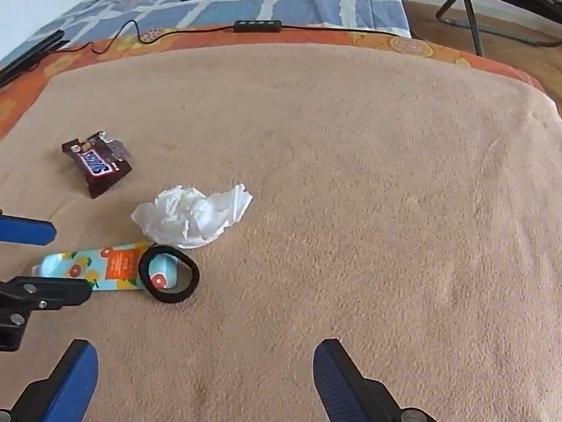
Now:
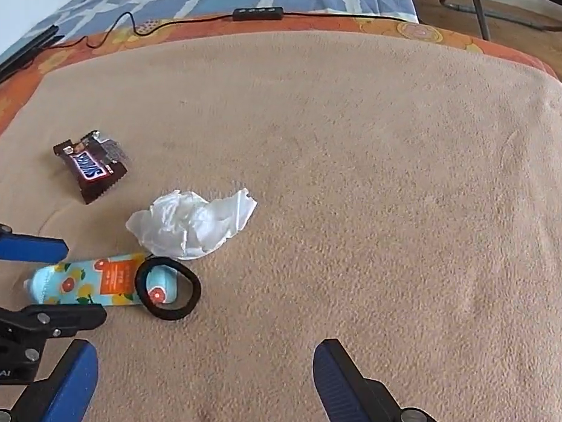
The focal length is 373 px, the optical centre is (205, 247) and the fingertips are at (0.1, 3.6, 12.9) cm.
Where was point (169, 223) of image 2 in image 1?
[172, 214]
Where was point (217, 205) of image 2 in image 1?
[217, 198]
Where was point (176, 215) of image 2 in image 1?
[178, 207]
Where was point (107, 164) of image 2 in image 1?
[113, 162]
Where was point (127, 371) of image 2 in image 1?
[129, 349]
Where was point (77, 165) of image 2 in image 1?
[84, 162]
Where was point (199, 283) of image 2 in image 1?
[197, 270]
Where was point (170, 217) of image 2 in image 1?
[173, 208]
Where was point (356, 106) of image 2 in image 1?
[347, 113]
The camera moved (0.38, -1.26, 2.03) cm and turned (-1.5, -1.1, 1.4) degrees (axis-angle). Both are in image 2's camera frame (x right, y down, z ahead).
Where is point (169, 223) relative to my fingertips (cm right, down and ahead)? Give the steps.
In image 1: (172, 214)
Lens distortion: small
Corrected for the turn = (172, 214) rotated by (1.5, 1.1, -1.4) degrees = (178, 205)
Shift in y = 205 - 223 = -18 px
Pixels from centre = 205 - 247 = -42 px
Depth = (focal length * move down - pixels from centre * move ahead) / shift = (373 * (-1.26) - (-42) * 2.03) / (-18) = (-469.98 - (-85.26)) / (-18) = -384.72 / (-18) = 21.4 cm
Right of the camera = (x - centre x) * depth / focal length = (169 - 205) * 21.4 / 373 = -2.1 cm
Down from the camera = (y - centre y) * depth / focal length = (223 - 247) * 21.4 / 373 = -1.4 cm
Offset = (right, down, depth) - fingertips = (-2.1, -1.4, 21.4) - (0.1, 3.6, 12.9) = (-2.2, -5.0, 8.5) cm
Between the fingers? no
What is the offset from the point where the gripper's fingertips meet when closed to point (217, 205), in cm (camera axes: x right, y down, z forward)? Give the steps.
In image 1: (217, 198)
Lens distortion: small
Corrected for the turn = (217, 198) rotated by (1.5, 1.1, -1.4) degrees = (223, 188)
Shift in y = 188 - 205 = -17 px
Pixels from centre = 188 - 247 = -59 px
Depth = (focal length * move down - pixels from centre * move ahead) / shift = (373 * (-1.26) - (-59) * 2.03) / (-17) = (-469.98 - (-119.77)) / (-17) = -350.21 / (-17) = 20.6 cm
Right of the camera = (x - centre x) * depth / focal length = (217 - 205) * 20.6 / 373 = 0.7 cm
Down from the camera = (y - centre y) * depth / focal length = (205 - 247) * 20.6 / 373 = -2.3 cm
Offset = (right, down, depth) - fingertips = (0.7, -2.3, 20.6) - (0.1, 3.6, 12.9) = (0.6, -5.9, 7.7) cm
Between the fingers? no
